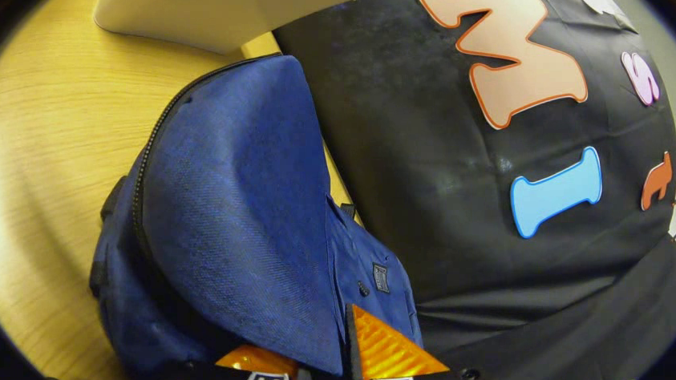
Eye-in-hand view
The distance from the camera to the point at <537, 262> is 0.529 meters.
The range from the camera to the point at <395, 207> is 0.580 meters.
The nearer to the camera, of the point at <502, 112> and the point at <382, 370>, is the point at <382, 370>.
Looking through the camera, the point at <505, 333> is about 0.622 meters away.
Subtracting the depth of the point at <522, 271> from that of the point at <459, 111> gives -0.081 meters.
